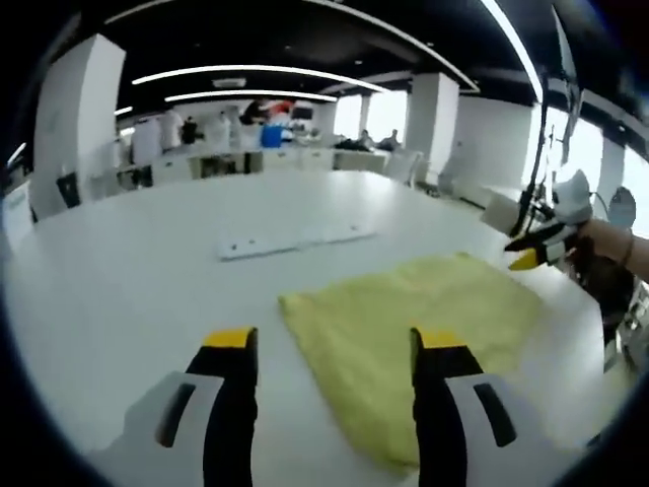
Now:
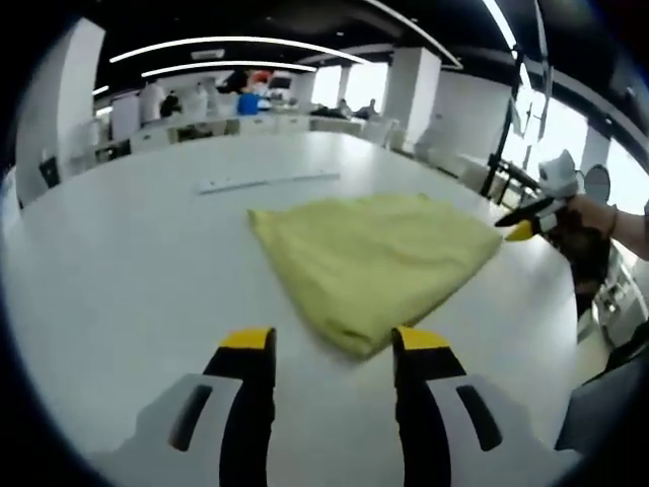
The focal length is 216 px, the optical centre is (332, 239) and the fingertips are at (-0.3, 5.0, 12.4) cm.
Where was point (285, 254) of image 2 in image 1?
[323, 358]
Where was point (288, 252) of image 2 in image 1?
[327, 354]
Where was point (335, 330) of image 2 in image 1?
[371, 440]
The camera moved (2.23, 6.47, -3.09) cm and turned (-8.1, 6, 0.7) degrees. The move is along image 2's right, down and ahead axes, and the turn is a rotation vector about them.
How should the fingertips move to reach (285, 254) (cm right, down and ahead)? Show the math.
Same point in image 1: (323, 358)
Lens distortion: too large to triangulate
Estimated depth ≈ 21.1 cm
Right of the camera = (x - centre x) * depth / focal length = (285 - 332) * 21.1 / 216 = -4.6 cm
Down from the camera = (y - centre y) * depth / focal length = (254 - 239) * 21.1 / 216 = 1.5 cm
Offset = (right, down, depth) - fingertips = (-4.6, 1.5, 21.1) - (-0.3, 5.0, 12.4) = (-4.3, -3.5, 8.7) cm
Is that point where the fingertips would close? no
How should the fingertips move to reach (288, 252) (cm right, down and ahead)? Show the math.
Same point in image 1: (327, 354)
Lens distortion: too large to triangulate
Estimated depth ≈ 21.5 cm
Right of the camera = (x - centre x) * depth / focal length = (288 - 332) * 21.5 / 216 = -4.4 cm
Down from the camera = (y - centre y) * depth / focal length = (252 - 239) * 21.5 / 216 = 1.3 cm
Offset = (right, down, depth) - fingertips = (-4.4, 1.3, 21.5) - (-0.3, 5.0, 12.4) = (-4.1, -3.7, 9.1) cm
Is that point where the fingertips would close? no
